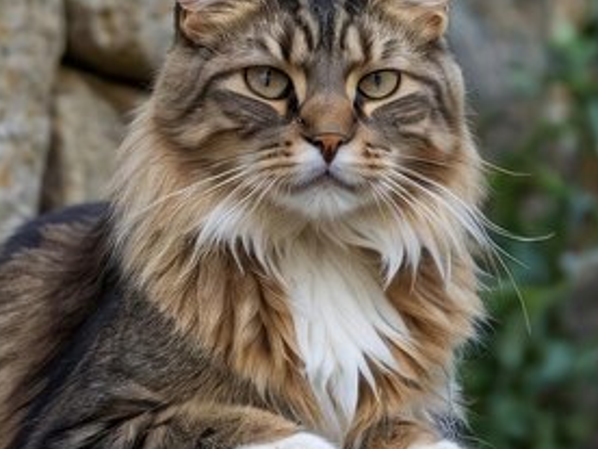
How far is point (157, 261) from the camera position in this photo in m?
3.14

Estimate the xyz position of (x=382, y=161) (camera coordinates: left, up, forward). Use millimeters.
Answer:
(-159, 119, 3093)

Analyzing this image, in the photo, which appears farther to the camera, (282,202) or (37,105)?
(37,105)

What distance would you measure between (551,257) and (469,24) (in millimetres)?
900

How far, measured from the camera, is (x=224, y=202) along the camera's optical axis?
312 cm

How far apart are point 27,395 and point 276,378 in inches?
22.4

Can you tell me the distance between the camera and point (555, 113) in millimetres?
6478

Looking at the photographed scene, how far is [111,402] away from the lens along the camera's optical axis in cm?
298

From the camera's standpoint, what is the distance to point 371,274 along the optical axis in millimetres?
3224

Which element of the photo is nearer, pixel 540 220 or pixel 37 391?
pixel 37 391

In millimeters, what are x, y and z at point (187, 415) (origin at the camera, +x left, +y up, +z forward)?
(200, -342, 2915)

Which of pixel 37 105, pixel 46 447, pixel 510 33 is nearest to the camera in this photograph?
pixel 46 447

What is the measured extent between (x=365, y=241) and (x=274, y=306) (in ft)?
0.76

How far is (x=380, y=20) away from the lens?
3.32 meters

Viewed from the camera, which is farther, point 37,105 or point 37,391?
point 37,105

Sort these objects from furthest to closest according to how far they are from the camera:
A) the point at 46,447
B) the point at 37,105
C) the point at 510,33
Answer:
the point at 510,33, the point at 37,105, the point at 46,447

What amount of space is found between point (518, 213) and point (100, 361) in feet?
10.3

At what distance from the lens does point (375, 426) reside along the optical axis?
317 cm

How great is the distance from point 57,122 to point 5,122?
0.24 m

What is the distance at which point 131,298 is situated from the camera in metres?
3.14

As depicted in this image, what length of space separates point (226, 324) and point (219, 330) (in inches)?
0.7

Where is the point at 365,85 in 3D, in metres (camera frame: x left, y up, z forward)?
(-0.13, 0.27, 3.22)

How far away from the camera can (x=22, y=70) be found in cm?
444
